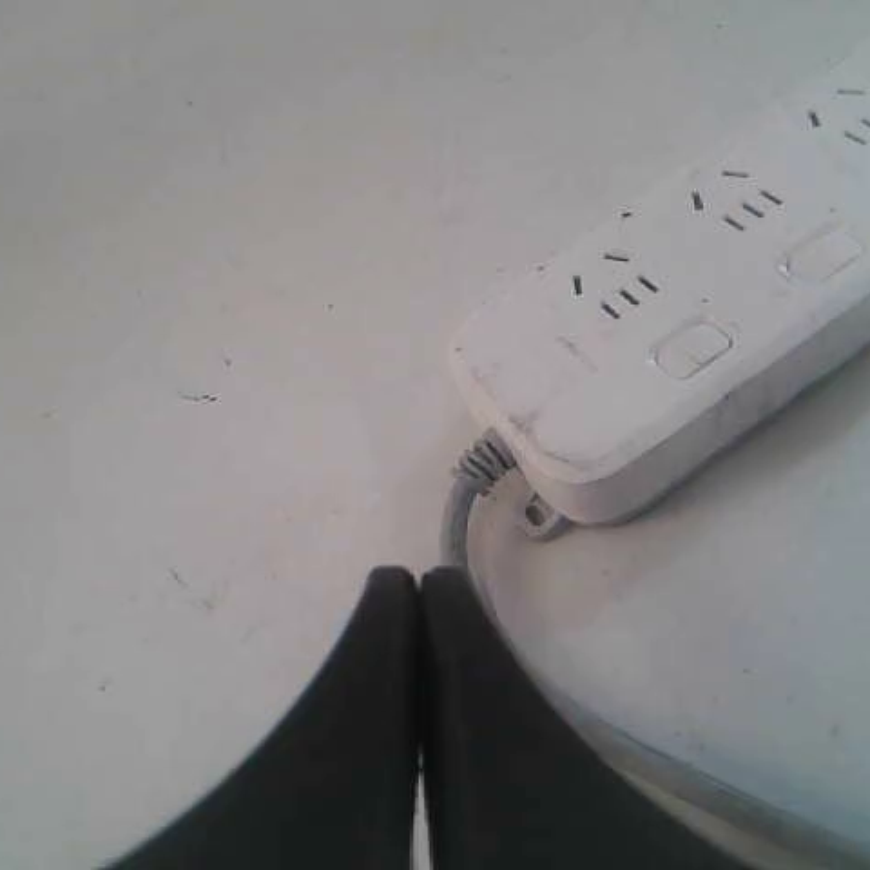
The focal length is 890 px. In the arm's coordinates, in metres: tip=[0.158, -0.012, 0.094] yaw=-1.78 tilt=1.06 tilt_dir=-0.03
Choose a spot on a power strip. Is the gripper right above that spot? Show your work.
Power strip: pixel (734, 272)
Spot straight below the gripper: (552, 814)
Error right in the image ~ 0.063 m
Error up in the image ~ 0.114 m
Image right, in the arm's axes = (cos(yaw), sin(yaw)) = (cos(-1.78), sin(-1.78)) = (-0.208, -0.978)
Image up, in the arm's axes = (-sin(yaw), cos(yaw)) = (0.978, -0.208)
Move = error right * image right + error up * image up = 0.063 * (-0.208, -0.978) + 0.114 * (0.978, -0.208) = (0.098, -0.085) m
New position = tip + move = (0.158, -0.012) + (0.098, -0.085) = (0.256, -0.097) m
Length of the move = sqrt(0.098**2 + (-0.085)**2) = 0.130 m
Lined up (within 0.02 m)? 0.130 >= 0.02, so no
